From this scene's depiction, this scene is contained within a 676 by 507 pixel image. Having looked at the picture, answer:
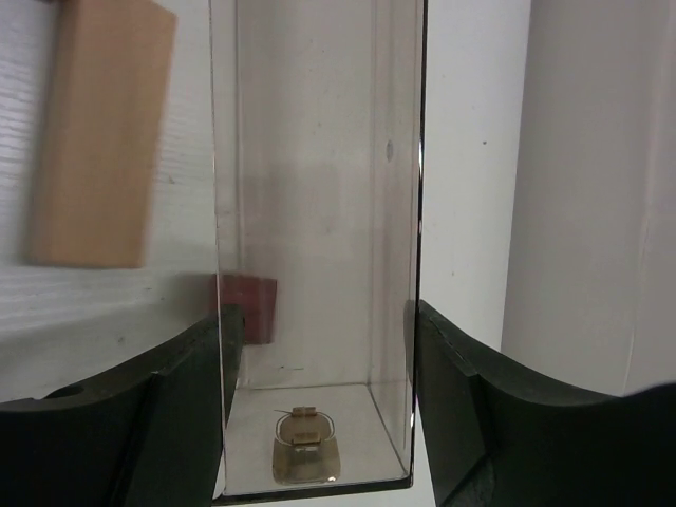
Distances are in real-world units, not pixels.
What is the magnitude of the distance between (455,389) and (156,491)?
0.207 ft

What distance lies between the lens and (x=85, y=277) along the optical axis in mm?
142

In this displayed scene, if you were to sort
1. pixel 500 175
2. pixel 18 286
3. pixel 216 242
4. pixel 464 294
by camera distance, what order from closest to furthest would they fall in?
pixel 18 286, pixel 216 242, pixel 464 294, pixel 500 175

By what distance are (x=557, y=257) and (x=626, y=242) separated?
0.081 m

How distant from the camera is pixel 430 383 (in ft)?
0.374

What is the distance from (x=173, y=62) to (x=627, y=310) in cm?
57.0

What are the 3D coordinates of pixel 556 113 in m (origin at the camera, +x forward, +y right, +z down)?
(0.555, 0.290, -0.192)

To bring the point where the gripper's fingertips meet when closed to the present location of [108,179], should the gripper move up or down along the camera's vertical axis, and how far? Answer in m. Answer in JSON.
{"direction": "up", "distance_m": 0.046}

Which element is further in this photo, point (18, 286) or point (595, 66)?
point (595, 66)

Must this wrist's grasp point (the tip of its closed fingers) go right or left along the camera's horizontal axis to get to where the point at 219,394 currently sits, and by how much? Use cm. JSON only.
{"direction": "left", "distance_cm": 2.9}

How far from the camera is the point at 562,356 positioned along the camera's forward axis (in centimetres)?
56.2

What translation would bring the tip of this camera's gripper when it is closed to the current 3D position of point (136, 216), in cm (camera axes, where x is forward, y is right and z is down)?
(0.4, -7.0, -3.4)

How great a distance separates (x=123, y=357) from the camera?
0.156 m

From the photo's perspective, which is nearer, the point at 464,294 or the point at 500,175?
the point at 464,294

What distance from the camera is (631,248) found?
511 mm

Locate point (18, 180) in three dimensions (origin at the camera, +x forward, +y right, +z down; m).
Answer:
(0.124, -0.097, -0.023)

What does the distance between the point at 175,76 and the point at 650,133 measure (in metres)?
0.555

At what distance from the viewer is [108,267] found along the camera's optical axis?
0.483 feet

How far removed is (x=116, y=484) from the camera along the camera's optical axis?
67 millimetres

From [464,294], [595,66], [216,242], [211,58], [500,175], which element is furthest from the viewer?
[595,66]

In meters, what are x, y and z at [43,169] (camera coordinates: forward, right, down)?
(0.129, -0.093, -0.027)

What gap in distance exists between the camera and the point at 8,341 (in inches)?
5.00

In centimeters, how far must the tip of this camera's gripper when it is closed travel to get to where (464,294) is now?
31.0

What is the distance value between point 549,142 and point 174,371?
1.961 feet

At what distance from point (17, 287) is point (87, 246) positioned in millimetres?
23

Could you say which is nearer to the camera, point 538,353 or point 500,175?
point 500,175

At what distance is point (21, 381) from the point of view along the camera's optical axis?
131 mm
